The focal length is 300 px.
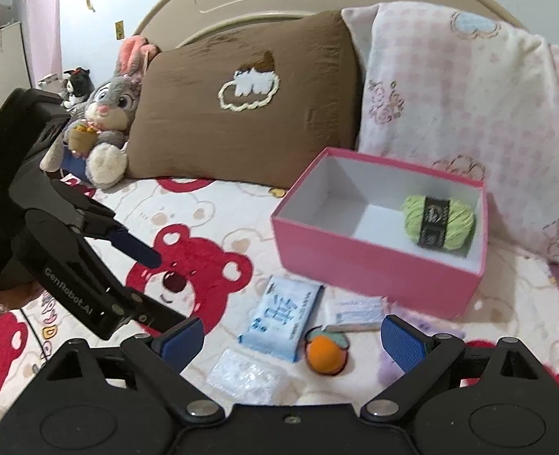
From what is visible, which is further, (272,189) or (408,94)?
(272,189)

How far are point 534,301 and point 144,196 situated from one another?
845 mm

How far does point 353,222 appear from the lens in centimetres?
53.4

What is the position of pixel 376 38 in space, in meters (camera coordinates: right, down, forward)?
(0.154, -0.315, 0.414)

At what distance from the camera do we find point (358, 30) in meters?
0.439

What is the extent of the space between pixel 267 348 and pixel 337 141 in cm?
37.4

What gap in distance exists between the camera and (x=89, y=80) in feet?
4.119

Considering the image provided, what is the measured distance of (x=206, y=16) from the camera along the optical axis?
63.9 centimetres

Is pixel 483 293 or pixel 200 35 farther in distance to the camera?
pixel 200 35

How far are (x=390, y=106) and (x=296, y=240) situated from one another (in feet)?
0.886

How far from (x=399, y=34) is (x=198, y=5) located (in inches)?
21.60

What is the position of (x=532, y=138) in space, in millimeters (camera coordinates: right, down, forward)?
(382, -148, 332)

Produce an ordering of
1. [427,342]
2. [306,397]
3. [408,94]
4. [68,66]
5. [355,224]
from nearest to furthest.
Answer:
[427,342] → [306,397] → [408,94] → [355,224] → [68,66]

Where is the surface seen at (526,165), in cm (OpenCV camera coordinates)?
(38.7, -10.9, 35.7)

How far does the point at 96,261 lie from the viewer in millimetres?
158

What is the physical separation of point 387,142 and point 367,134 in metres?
0.043

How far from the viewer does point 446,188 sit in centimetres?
45.0

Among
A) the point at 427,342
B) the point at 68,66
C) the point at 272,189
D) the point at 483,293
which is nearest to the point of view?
the point at 427,342

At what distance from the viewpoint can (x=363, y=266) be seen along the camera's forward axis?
1.238 feet

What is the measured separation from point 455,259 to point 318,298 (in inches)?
9.28

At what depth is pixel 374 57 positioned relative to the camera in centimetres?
43.4

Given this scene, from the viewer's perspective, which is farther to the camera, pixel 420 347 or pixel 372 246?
pixel 372 246

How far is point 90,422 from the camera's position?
4.4cm
